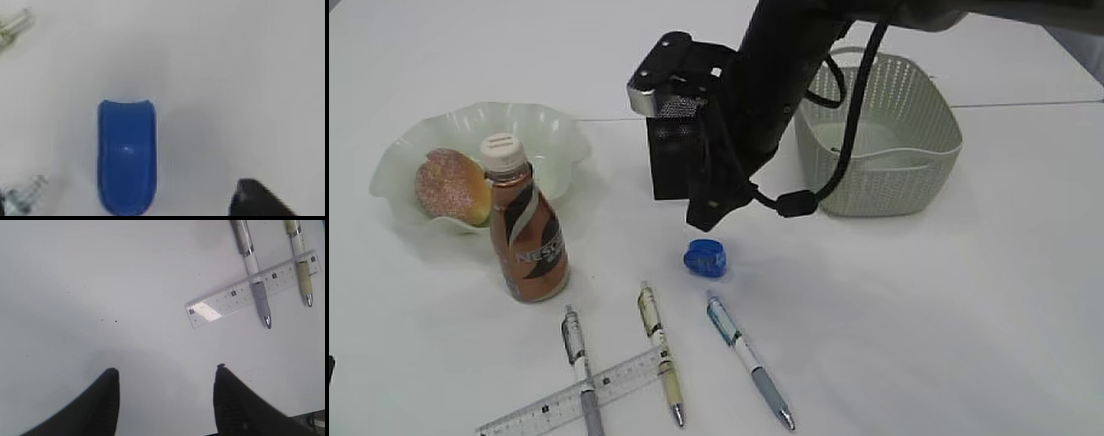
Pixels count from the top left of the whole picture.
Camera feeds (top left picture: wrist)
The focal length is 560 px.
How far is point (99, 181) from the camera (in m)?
0.183
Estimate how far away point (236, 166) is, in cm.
21.6
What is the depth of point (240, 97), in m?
0.217
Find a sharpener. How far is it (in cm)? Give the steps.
Location: (128, 153)
Endpoints: (97, 159), (156, 159)
Span in the image = 156 − 97 = 59 px
Actual span ≈ 1.9 cm
Depth = focal length × actual span ÷ span in the image = 560 × 1.9 ÷ 59 = 18.0 cm
